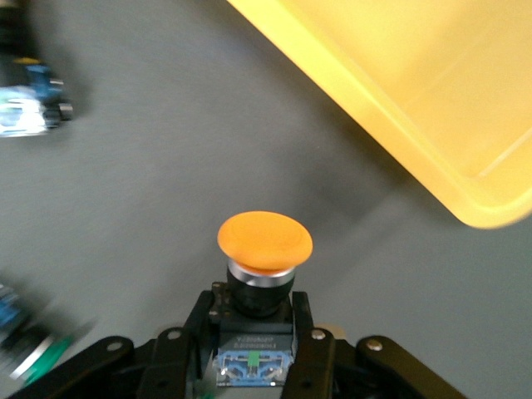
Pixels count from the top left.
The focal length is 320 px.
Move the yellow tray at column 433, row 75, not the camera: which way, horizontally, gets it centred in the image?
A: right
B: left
B
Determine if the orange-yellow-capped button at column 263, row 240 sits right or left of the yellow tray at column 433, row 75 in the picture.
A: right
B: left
B
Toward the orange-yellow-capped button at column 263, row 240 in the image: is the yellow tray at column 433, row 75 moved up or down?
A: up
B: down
B
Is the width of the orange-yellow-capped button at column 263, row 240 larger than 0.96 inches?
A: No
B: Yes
B
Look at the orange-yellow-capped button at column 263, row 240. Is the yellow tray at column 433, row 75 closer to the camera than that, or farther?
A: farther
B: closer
A
